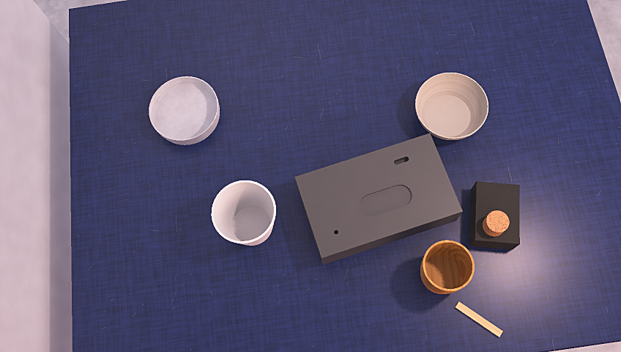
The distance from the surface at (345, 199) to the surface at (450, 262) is 6.9 in.
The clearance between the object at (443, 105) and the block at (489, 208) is 2.6 in.
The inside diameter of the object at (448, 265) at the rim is 2.4 in.
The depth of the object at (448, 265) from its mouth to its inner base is 2.7 in.
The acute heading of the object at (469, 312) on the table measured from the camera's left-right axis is 36 degrees.
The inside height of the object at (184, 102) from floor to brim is 0.9 in.
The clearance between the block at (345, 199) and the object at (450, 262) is 1.3 in.
